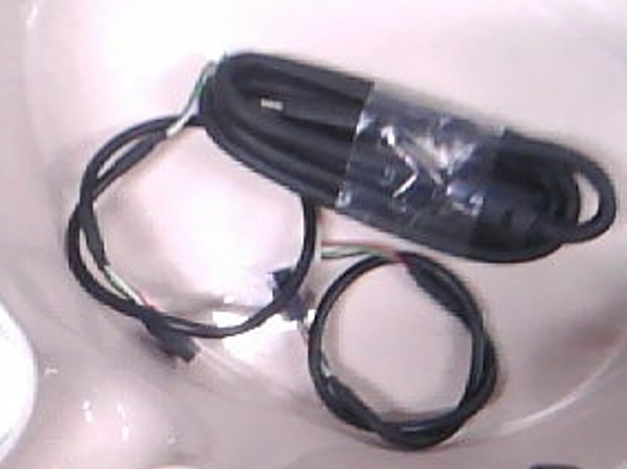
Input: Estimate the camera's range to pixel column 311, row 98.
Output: 277 millimeters
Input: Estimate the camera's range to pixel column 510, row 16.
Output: 291 millimeters
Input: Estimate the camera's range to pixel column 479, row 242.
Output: 271 millimeters
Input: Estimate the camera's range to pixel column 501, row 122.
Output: 291 millimeters
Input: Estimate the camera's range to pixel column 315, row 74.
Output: 281 millimeters
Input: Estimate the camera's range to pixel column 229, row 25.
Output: 298 millimeters
